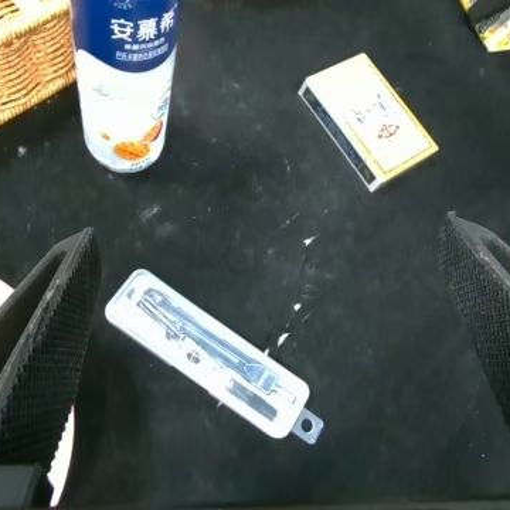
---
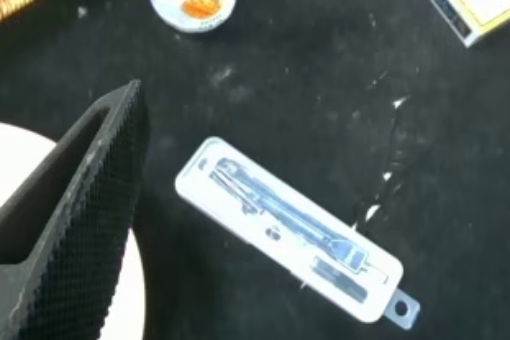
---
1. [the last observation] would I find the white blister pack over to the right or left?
Right.
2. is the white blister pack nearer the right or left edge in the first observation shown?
Left.
